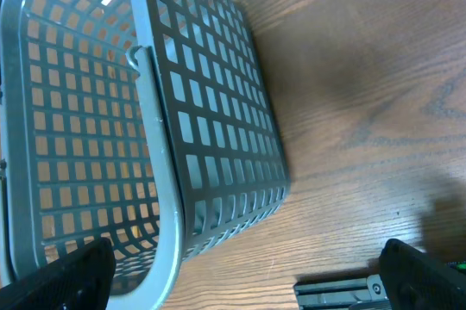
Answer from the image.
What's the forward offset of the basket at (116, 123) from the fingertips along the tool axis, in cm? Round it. ~31 cm
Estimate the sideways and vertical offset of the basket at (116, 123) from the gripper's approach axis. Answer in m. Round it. left: 0.19 m; down: 0.06 m
